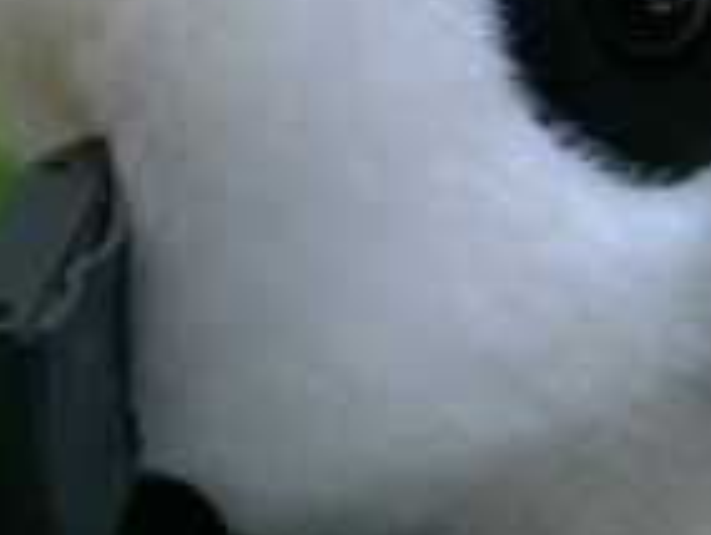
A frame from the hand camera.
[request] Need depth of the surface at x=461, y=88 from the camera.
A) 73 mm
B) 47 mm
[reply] A
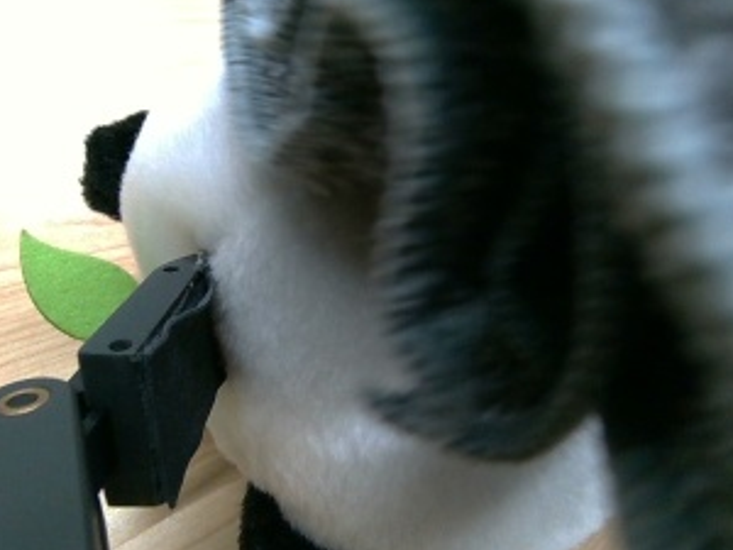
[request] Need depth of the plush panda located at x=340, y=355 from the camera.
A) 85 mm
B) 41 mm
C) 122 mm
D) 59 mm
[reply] A
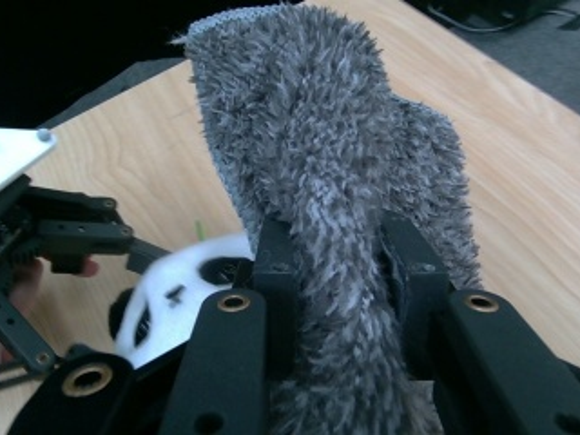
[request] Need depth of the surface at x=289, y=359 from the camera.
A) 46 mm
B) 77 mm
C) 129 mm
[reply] B
